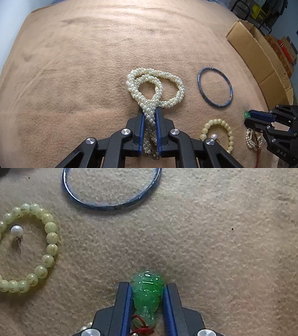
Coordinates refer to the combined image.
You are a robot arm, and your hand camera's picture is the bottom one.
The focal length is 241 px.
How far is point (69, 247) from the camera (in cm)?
14.1
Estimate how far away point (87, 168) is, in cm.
16.8
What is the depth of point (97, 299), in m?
0.12
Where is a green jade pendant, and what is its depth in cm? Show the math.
Pixel: (147, 293)
Opposite edges: (139, 315), (151, 271)
Size in pixels = √((151 - 139)² + (315 - 271)²) = 46 px
True size ≈ 2.4 cm
Depth = focal length × true size / size in pixels = 241 × 2.4 / 46 = 12.6 cm
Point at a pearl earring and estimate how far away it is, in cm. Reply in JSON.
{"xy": [16, 232], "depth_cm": 14.4}
